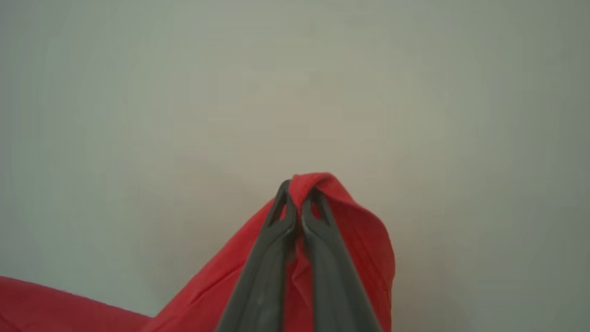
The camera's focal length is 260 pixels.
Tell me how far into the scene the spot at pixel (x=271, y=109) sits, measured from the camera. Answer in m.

About 0.344 metres from the camera.

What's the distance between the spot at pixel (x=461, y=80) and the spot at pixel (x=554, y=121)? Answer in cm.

About 10.7 centimetres, straight-line.

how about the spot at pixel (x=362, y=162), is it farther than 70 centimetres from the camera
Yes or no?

No

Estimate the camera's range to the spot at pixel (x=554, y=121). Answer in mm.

About 255 millimetres.

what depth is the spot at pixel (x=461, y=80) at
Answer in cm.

Its depth is about 27.1 centimetres.

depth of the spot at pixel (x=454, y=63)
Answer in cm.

Looks like 27.0 centimetres.

